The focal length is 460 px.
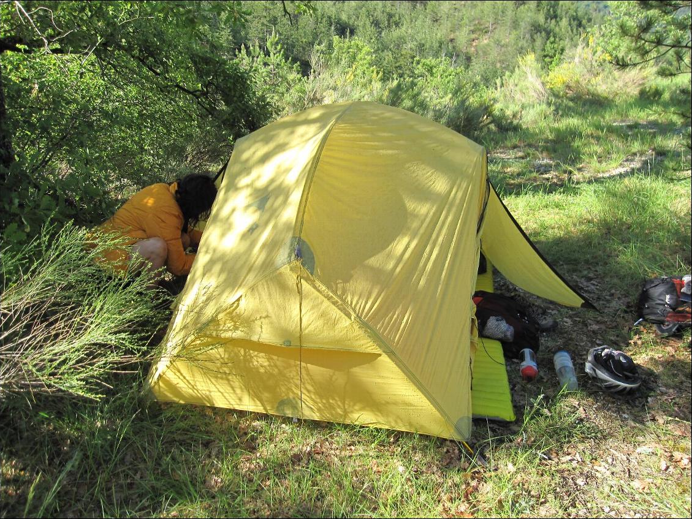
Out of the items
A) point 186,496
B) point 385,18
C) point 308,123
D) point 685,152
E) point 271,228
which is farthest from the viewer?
point 385,18

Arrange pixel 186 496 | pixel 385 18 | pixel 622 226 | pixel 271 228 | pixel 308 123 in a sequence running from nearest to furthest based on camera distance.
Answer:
1. pixel 186 496
2. pixel 271 228
3. pixel 308 123
4. pixel 622 226
5. pixel 385 18

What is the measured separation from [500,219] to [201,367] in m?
2.69

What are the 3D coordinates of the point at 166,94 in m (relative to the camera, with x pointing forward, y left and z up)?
(4.80, 1.88, 1.72)

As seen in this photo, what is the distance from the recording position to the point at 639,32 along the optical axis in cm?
481

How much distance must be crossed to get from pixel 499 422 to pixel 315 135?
211cm

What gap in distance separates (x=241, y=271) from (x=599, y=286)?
3.25m

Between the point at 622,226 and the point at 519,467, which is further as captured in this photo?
the point at 622,226

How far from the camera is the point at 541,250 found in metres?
4.67

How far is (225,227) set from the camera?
2.89 m

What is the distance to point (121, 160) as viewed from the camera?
4576mm

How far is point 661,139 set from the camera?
7.32 metres

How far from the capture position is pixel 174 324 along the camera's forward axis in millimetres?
2659

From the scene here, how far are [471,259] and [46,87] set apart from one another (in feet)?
10.5

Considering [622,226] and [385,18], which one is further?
[385,18]

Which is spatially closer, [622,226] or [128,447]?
[128,447]

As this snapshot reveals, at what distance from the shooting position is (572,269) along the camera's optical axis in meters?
4.40

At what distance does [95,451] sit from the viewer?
7.62 feet

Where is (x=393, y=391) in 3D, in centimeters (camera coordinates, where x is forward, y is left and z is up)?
(248, -25, -71)

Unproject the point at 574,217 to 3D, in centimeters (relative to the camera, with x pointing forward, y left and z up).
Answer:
(508, -252, 46)

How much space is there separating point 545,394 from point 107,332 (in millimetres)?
2655

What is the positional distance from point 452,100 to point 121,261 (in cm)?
751

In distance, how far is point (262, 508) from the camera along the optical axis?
2211 millimetres
